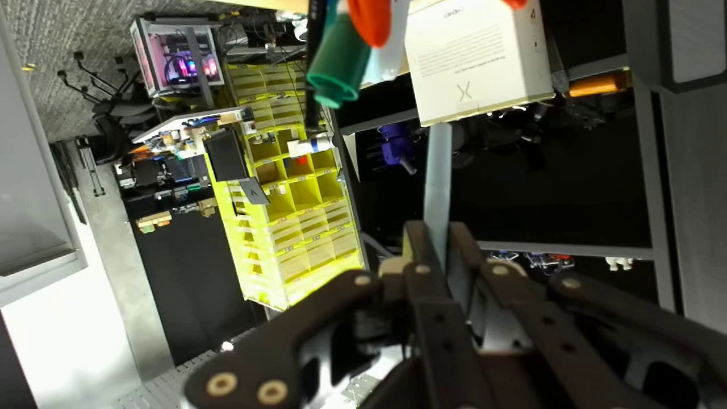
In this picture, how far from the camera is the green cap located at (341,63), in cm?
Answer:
13.2 centimeters.
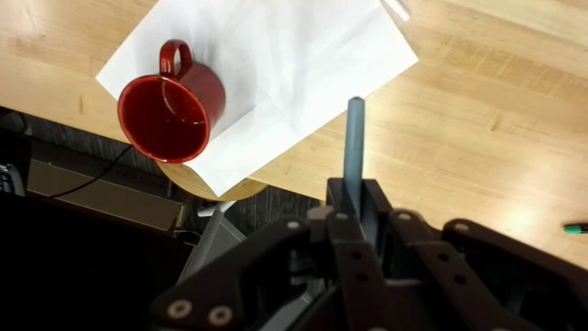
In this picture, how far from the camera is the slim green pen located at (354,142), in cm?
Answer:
16.2 centimeters.
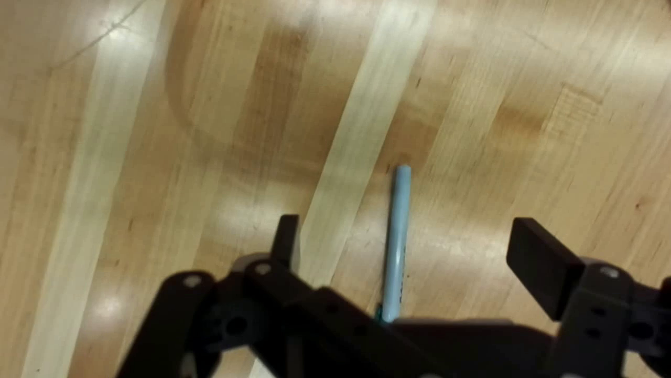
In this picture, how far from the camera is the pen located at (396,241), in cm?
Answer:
22.1 centimeters.
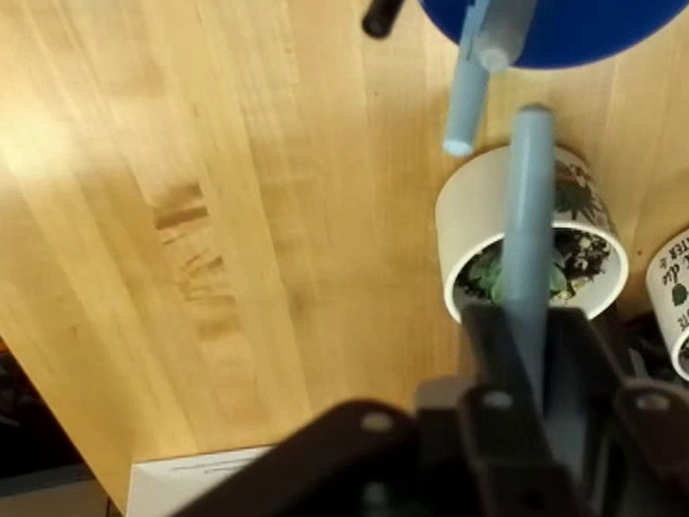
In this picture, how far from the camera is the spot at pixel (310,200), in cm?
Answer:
39.6 centimeters.
